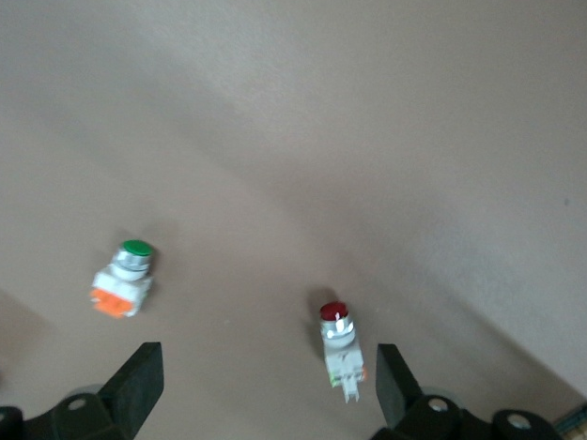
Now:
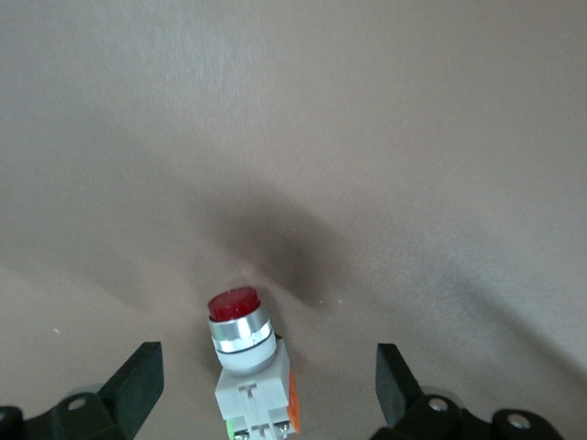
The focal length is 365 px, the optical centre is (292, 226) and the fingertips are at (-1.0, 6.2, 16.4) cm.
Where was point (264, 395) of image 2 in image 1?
[351, 359]
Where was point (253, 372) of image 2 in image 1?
[344, 347]
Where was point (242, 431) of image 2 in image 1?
[339, 376]
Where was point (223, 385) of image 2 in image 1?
[329, 353]
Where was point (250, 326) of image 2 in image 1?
[344, 323]
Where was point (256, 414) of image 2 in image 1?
[346, 368]
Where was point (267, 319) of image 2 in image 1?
[351, 319]
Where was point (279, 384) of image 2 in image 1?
[359, 353]
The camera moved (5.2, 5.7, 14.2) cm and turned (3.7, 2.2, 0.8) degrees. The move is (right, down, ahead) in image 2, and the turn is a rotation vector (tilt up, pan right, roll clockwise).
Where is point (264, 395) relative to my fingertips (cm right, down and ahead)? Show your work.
In image 1: (351, 359)
Lens distortion: small
With the camera's turn undone = (351, 359) rotated by (-3.7, -2.2, -0.8) degrees = (340, 385)
Disparity in x = 340 - 264 = 76 px
Pixels from centre = 340 - 292 = 48 px
Depth = (focal length * move right - pixels from centre * move ahead) / disparity = (365 * 5.2 - 48 * 14.2) / 76 = (1898 - 681.6) / 76 = 1216.4 / 76 = 16.0 cm
Right of the camera = (x - centre x) * depth / focal length = (264 - 292) * 16.0 / 365 = -1.2 cm
Down from the camera = (y - centre y) * depth / focal length = (395 - 226) * 16.0 / 365 = 7.4 cm
Offset = (right, down, depth) - fingertips = (-1.2, 7.4, 16.0) - (-1.0, 6.2, 16.4) = (-0.2, 1.2, -0.4) cm
Is that point where the fingertips would close? maybe
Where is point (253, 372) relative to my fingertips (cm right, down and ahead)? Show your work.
In image 1: (344, 347)
Lens distortion: small
With the camera's turn undone = (344, 347) rotated by (-3.7, -2.2, -0.8) degrees = (333, 372)
Disparity in x = 333 - 253 = 80 px
Pixels from centre = 333 - 292 = 41 px
Depth = (focal length * move right - pixels from centre * move ahead) / disparity = (365 * 5.2 - 41 * 14.2) / 80 = (1898 - 582.2) / 80 = 1315.8 / 80 = 16.4 cm
Right of the camera = (x - centre x) * depth / focal length = (253 - 292) * 16.4 / 365 = -1.8 cm
Down from the camera = (y - centre y) * depth / focal length = (372 - 226) * 16.4 / 365 = 6.6 cm
Offset = (right, down, depth) - fingertips = (-1.8, 6.6, 16.4) - (-1.0, 6.2, 16.4) = (-0.8, 0.4, 0.0) cm
Is that point where the fingertips would close? yes
